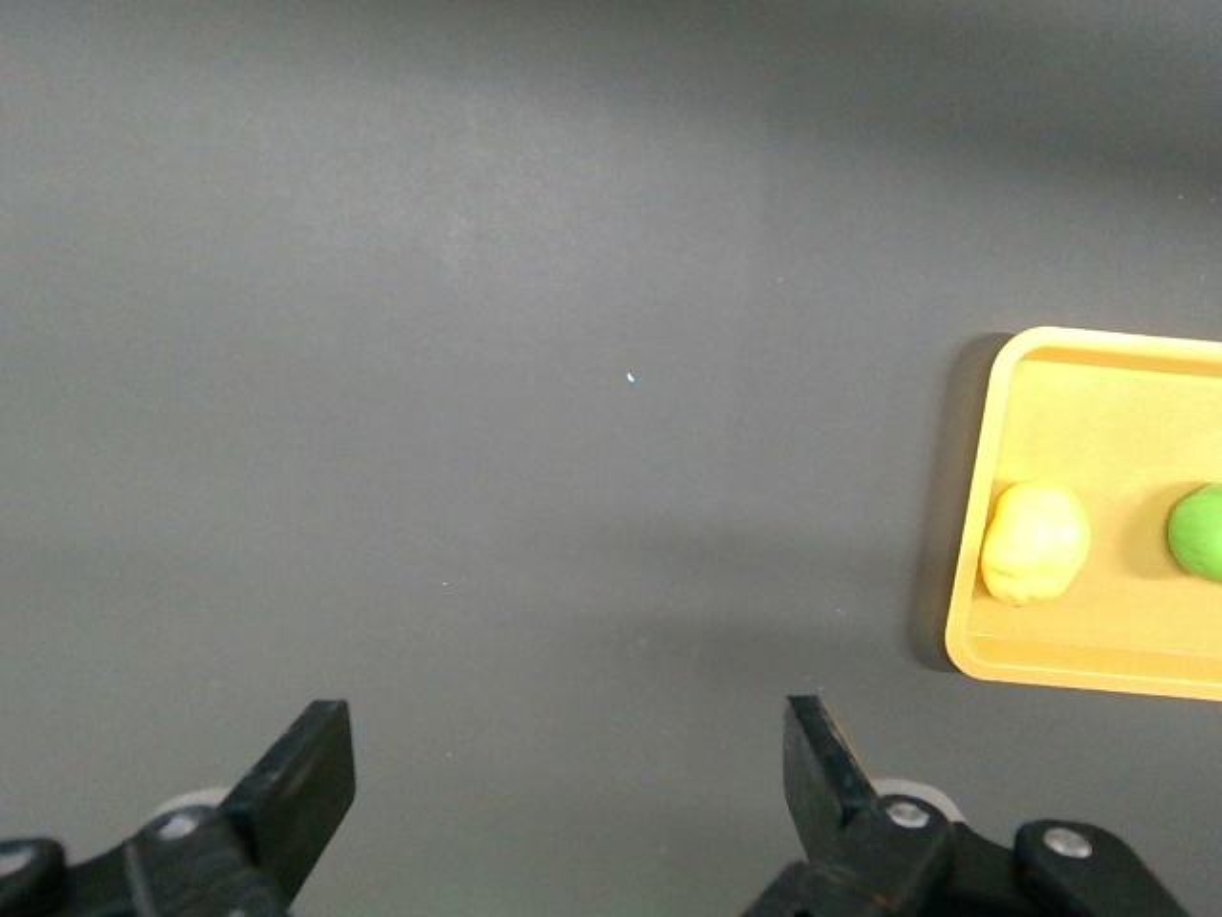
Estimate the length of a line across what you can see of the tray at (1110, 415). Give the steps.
Physical size ≈ 26.3 cm
Edges: (1081, 686), (1113, 334)
Apparent size = sqrt((1113 - 1081)^2 + (686 - 334)^2) = 353 px
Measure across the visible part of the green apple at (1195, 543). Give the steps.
Physical size ≈ 6.0 cm
Edges: (1195, 491), (1195, 574)
Apparent size = 574 - 491 = 83 px
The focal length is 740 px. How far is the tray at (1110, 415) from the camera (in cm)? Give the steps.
Distance from the camera = focal length * physical size / apparent size = 740 * 26.3 / 353 = 55.1 cm
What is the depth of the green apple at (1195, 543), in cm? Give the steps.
Distance from the camera = focal length * physical size / apparent size = 740 * 6.0 / 83 = 53.5 cm
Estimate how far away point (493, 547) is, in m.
0.572
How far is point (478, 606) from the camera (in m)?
0.581
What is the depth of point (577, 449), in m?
0.558
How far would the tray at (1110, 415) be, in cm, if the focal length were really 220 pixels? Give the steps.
Distance from the camera = focal length * physical size / apparent size = 220 * 26.3 / 353 = 16.4 cm
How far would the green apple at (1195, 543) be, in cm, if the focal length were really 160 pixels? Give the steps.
Distance from the camera = focal length * physical size / apparent size = 160 * 6.0 / 83 = 11.6 cm
